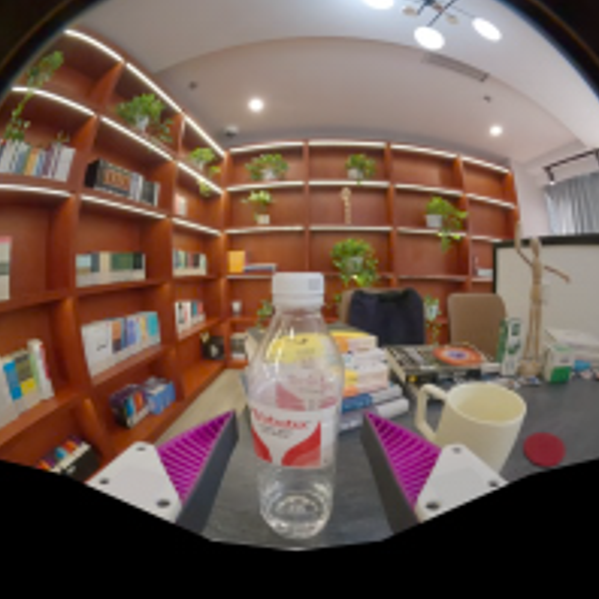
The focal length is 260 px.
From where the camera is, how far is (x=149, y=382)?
1.534 metres

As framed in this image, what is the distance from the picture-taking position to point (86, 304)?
1091 mm

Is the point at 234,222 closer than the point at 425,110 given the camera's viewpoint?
No

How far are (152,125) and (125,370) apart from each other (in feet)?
4.887

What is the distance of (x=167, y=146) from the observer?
149.8 centimetres

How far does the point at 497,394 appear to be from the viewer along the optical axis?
0.652 feet

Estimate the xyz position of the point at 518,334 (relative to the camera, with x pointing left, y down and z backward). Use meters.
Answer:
(-0.487, 0.070, -0.426)

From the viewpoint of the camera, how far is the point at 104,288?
1.041 metres

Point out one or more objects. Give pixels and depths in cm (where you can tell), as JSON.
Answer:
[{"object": "white mug", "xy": [479, 422], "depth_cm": 15.1}, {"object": "chair", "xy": [397, 316], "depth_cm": 102.7}, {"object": "clear plastic water bottle", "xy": [294, 397]}, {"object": "dark grey table", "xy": [579, 428]}, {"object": "wooden stand", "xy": [536, 291]}]

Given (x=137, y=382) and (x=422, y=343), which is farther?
(x=137, y=382)

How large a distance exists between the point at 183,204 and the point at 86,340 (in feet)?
4.505

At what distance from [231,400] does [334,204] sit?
1979 millimetres

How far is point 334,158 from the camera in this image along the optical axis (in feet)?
7.651

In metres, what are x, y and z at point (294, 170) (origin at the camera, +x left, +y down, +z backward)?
(0.043, -1.273, -2.403)

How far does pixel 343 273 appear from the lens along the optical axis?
2.224 m

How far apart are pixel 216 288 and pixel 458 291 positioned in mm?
2446

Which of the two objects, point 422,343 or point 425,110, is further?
point 425,110

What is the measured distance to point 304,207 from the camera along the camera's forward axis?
90.83 inches
